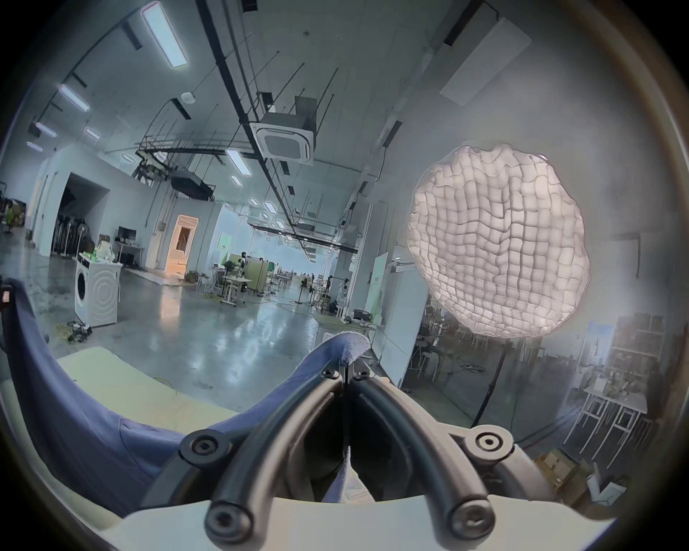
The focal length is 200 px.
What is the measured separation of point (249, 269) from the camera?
6.10m

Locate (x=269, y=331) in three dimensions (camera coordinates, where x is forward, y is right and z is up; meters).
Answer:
(3.944, -1.546, -1.153)

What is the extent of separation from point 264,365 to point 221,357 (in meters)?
0.60

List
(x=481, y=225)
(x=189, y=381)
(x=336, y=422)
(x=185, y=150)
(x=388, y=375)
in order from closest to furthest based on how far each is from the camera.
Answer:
(x=336, y=422)
(x=481, y=225)
(x=189, y=381)
(x=388, y=375)
(x=185, y=150)

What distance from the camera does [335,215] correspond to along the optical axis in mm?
7349

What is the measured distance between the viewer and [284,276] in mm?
6551

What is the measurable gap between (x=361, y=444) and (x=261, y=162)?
17.207 ft

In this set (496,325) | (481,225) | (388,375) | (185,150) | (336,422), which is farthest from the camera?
(185,150)

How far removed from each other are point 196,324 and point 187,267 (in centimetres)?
371.6

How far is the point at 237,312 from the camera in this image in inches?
175.04

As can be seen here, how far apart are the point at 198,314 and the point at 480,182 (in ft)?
15.34

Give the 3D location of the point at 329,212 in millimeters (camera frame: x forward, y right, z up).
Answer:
(7288, -550, 2335)

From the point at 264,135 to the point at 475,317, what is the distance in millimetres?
3497

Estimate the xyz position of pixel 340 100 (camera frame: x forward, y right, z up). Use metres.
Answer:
(3.384, -0.083, 3.824)

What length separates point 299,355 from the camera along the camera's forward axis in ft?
10.41

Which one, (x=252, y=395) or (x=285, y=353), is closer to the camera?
(x=252, y=395)

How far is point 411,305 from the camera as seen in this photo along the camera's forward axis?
9.612ft

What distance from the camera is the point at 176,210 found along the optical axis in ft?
17.41

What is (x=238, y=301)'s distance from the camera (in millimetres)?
5461

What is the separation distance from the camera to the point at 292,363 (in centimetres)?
282.3

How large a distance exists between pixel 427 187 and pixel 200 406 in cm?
156.7

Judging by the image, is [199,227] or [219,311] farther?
[199,227]

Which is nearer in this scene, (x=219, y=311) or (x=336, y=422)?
(x=336, y=422)
